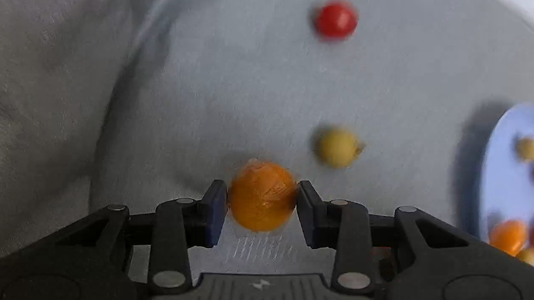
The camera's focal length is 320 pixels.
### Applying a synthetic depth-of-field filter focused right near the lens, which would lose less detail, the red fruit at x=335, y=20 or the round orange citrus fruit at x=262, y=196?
The round orange citrus fruit

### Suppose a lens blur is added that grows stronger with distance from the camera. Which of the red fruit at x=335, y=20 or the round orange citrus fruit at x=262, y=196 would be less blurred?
The round orange citrus fruit

